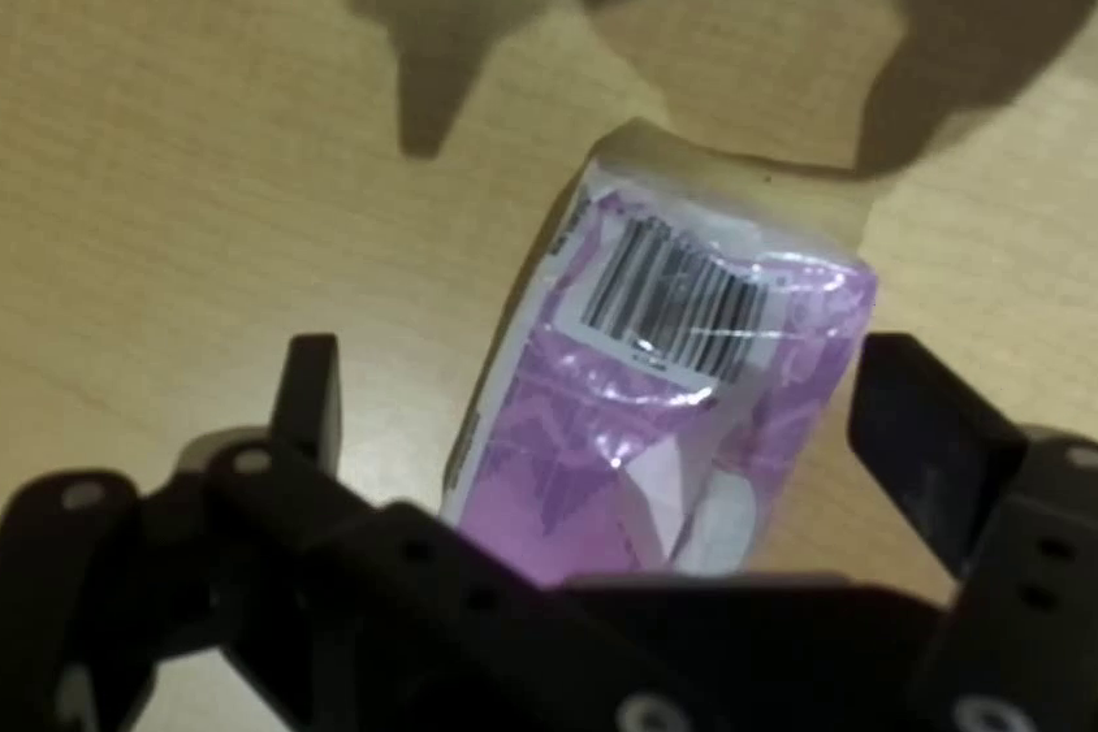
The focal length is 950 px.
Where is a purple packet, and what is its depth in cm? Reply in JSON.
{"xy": [674, 351], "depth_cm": 18.6}
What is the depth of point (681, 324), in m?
0.18
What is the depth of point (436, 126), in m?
0.20
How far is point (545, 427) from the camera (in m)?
0.20
